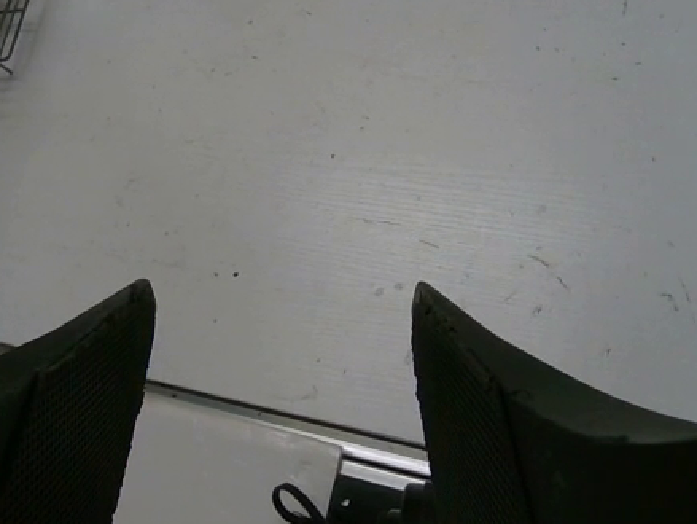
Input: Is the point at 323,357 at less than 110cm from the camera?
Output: Yes
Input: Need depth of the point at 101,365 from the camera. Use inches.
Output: I'd say 4.2in.
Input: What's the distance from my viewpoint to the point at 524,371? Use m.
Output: Its depth is about 0.094m.
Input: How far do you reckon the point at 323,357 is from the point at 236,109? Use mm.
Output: It comes to 236mm.
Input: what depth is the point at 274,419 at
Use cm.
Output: It's roughly 46.5cm from the lens.
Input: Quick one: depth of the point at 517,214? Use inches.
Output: Around 18.6in.
